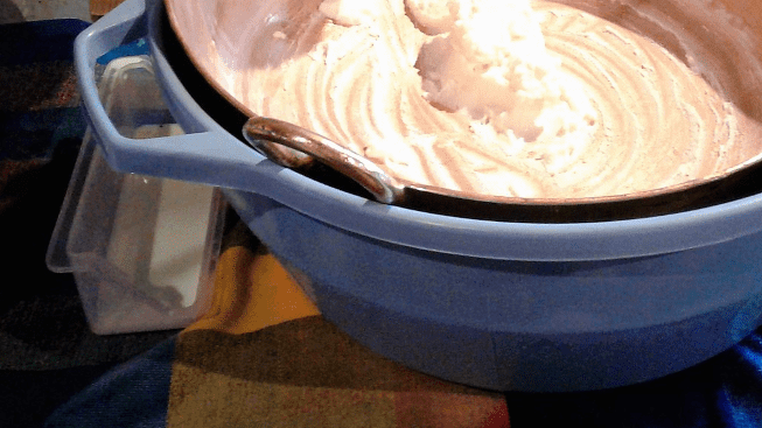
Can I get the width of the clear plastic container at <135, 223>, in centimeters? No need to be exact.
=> 13 cm
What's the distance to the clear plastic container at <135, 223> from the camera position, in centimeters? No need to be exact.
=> It's about 91 cm away.
